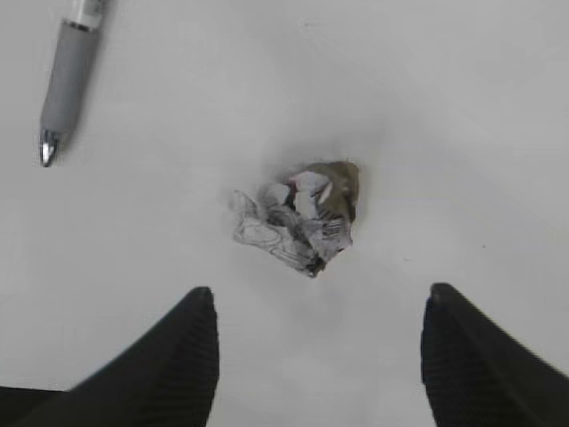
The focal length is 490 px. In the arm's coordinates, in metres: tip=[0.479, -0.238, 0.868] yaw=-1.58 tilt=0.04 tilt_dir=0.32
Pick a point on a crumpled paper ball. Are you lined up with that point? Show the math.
Crumpled paper ball: at (296, 214)
Going straight down, the gripper lands at: (316, 195)
Offset right in the picture ≈ -0.007 m
Offset up in the picture ≈ -0.006 m
Picture right, in the arm's axes = (cos(yaw), sin(yaw)) = (cos(-1.58), sin(-1.58)) = (-0.009, -1.000)
Picture up, in the arm's axes = (-sin(yaw), cos(yaw)) = (1.000, -0.009)
Move = offset right × picture right + offset up × picture up = -0.007 × (-0.009, -1.000) + (-0.006) × (1.000, -0.009) = (-0.006, 0.007) m
Target = tip + move = (0.479, -0.238) + (-0.006, 0.007) = (0.473, -0.231) m
Length of the move = √((-0.006)² + 0.007²) = 0.009 m
Lined up (within 0.02 m)? 0.009 < 0.02, so yes
